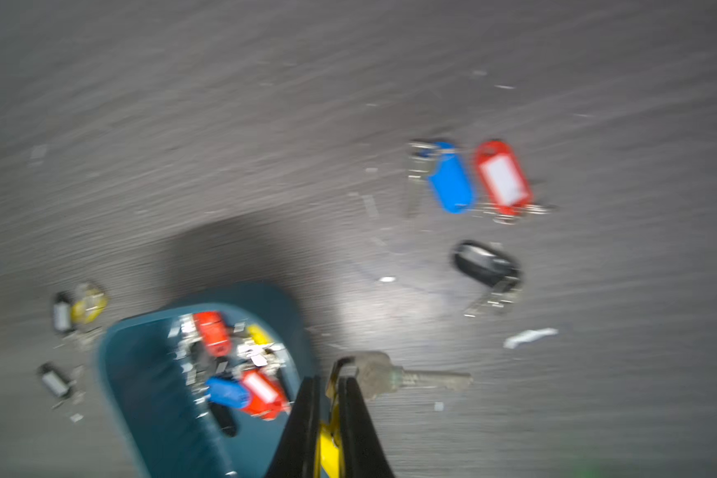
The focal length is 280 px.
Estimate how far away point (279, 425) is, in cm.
28.1
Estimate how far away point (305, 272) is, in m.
0.236
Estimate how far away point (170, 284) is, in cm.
27.2
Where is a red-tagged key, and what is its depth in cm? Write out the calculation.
Position in the image: (501, 176)
Edges: (485, 142), (520, 213)
Span in the image = √((520 − 485)² + (213 − 142)²) = 79 px
Physical span ≈ 5.2 cm
Depth = focal length × physical span / span in the image = 280 × 5.2 / 79 = 18.4 cm
